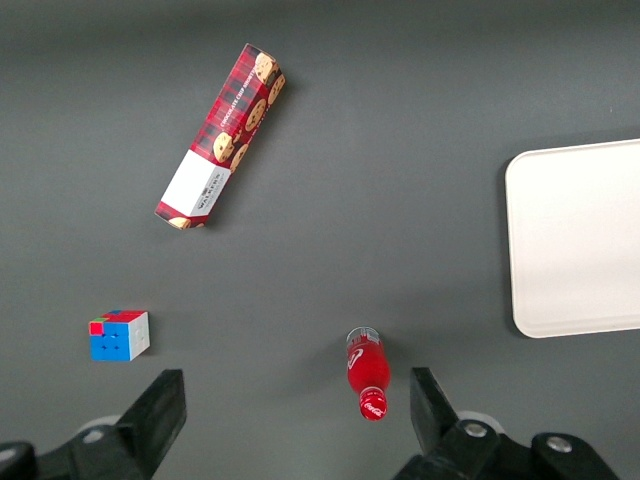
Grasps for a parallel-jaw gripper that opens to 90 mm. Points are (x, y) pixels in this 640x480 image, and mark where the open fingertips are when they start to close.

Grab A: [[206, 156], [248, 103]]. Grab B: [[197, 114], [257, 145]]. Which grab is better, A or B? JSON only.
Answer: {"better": "B", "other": "too_narrow"}

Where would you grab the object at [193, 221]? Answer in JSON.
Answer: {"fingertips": [[190, 136], [251, 147]]}

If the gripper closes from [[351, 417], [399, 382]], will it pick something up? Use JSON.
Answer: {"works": true}

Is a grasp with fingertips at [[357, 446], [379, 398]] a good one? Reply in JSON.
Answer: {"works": false, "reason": "finger_hits_object"}

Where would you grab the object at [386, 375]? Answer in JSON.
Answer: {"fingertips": [[344, 410], [397, 378]]}

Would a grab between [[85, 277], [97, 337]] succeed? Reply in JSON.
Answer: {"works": false, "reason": "finger_hits_object"}

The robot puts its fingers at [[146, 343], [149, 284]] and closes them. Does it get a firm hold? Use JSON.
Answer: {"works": false, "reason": "finger_hits_object"}

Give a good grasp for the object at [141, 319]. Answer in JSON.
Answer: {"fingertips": [[116, 304], [124, 362]]}

